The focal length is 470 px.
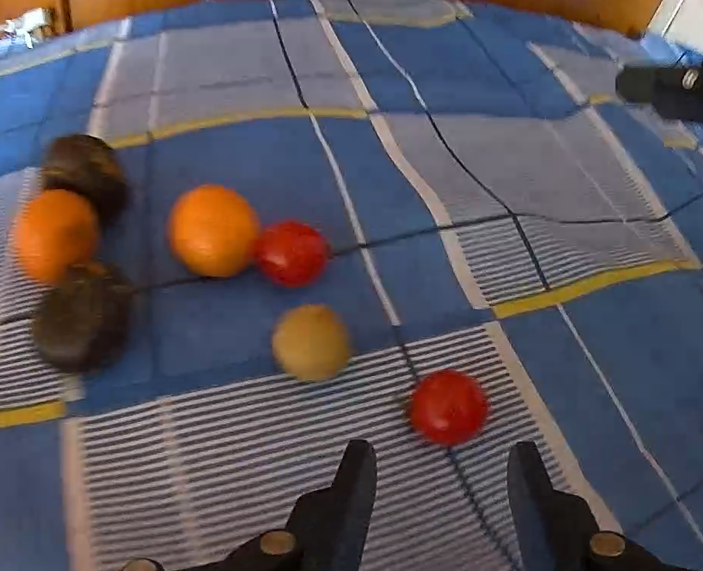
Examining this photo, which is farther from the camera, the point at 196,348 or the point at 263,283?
the point at 263,283

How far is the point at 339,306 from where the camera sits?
0.632ft

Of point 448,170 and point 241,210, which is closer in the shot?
point 241,210

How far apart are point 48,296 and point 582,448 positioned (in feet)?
0.716

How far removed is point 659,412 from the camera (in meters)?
0.173

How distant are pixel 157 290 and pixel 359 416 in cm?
10.0

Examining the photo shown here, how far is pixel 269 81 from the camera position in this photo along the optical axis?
0.291 meters

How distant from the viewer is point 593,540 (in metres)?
0.064

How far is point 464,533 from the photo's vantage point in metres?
0.139

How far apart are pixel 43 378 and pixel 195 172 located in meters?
0.127

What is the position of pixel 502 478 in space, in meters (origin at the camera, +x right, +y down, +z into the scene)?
(0.053, 0.070, 0.152)

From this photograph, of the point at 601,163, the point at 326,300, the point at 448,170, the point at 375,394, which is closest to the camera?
the point at 375,394

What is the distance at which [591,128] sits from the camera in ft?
0.987

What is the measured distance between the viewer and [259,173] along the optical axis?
0.772 feet

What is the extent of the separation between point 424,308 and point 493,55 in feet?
0.919

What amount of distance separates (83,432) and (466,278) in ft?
0.572

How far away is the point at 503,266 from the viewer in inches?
8.51

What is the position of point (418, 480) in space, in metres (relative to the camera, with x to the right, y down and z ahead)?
(0.022, 0.067, 0.151)

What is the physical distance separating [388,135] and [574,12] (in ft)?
1.522

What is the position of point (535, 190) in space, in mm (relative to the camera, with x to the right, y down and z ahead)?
(107, -58, 259)

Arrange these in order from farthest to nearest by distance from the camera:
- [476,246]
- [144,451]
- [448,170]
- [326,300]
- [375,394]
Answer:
[448,170], [476,246], [326,300], [375,394], [144,451]

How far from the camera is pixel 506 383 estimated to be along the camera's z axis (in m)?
0.178

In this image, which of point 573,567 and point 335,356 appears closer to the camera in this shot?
point 573,567
